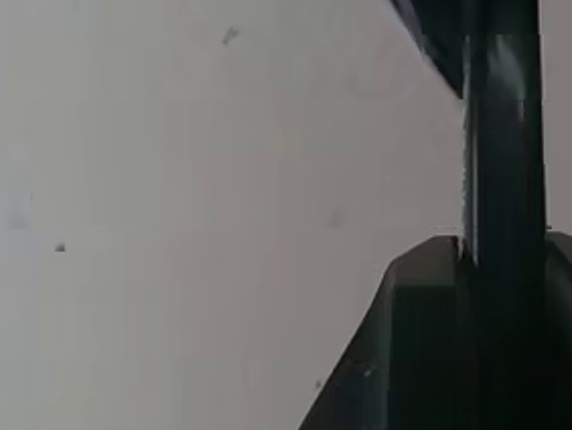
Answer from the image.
Estimate depth: the spot at pixel (19, 181). Answer: 21.9 centimetres
Estimate depth: the spot at pixel (508, 171). Answer: 8.6 centimetres
Estimate depth: the spot at pixel (3, 201). Answer: 21.8 centimetres
Estimate depth: the spot at pixel (416, 19). Answer: 10.7 centimetres
Estimate depth: the spot at pixel (418, 258). Answer: 8.4 centimetres
